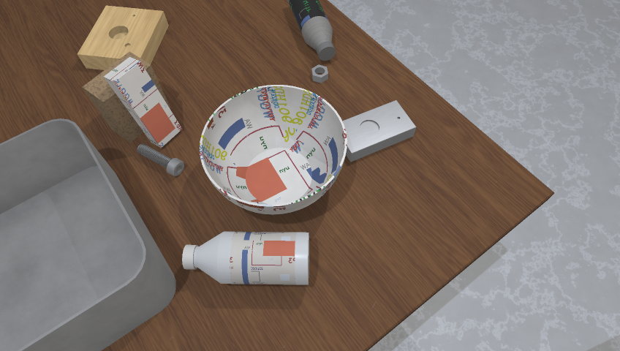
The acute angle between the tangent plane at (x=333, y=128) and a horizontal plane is 75°.
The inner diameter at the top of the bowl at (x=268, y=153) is 0.18 m.
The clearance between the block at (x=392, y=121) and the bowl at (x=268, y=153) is 0.03 m.
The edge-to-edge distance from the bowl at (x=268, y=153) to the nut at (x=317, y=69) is 0.11 m.
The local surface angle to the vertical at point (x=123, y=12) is 90°.
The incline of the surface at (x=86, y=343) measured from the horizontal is 90°.
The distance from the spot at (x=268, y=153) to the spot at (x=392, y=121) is 0.19 m.
